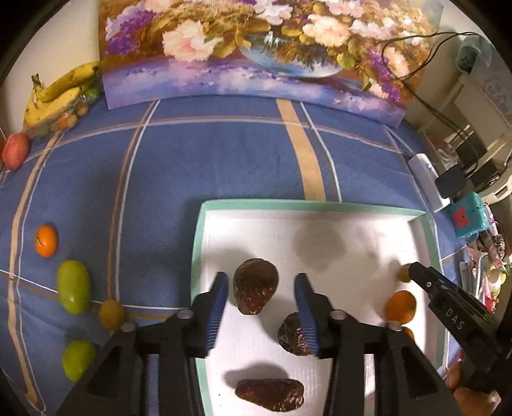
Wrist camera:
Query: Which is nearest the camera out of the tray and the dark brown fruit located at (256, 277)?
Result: The dark brown fruit is in front.
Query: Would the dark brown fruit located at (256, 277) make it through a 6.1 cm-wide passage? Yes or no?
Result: Yes
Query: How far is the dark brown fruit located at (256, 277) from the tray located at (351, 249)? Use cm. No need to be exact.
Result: It comes to 12 cm.
